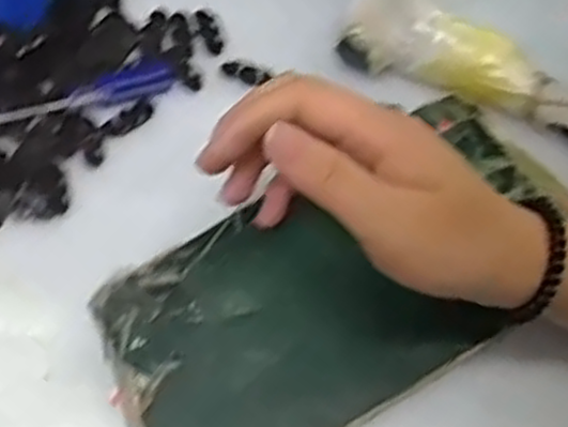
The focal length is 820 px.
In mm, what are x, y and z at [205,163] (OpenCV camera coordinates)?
(-31, -20, 324)

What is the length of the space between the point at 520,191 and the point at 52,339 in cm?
22.4

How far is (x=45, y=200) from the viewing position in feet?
1.281

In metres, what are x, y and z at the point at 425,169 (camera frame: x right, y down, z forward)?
(0.049, -0.015, 0.295)

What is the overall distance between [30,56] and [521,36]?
0.267 meters

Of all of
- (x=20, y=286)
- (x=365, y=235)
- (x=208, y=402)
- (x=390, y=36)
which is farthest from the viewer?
(x=390, y=36)

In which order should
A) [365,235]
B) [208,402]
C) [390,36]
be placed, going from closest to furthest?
[365,235]
[208,402]
[390,36]

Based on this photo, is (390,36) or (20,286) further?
(390,36)

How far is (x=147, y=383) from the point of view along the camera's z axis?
335mm

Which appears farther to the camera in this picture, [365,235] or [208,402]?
[208,402]

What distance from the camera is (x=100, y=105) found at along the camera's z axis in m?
0.413

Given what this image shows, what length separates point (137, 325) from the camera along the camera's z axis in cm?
34.5

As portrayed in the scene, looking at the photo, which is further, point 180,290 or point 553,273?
point 180,290

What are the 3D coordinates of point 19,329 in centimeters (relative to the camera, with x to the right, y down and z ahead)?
(-11.9, 5.2, 36.0)

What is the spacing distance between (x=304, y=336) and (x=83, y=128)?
0.514 ft

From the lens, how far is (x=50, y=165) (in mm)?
399

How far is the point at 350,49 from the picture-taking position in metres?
0.427

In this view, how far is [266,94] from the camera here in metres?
0.308

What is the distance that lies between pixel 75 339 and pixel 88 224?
59mm

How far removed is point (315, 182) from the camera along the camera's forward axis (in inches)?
11.35

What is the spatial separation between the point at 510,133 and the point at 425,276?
6.04 inches

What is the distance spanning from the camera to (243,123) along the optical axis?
0.311 metres

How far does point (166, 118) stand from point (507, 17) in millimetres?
198
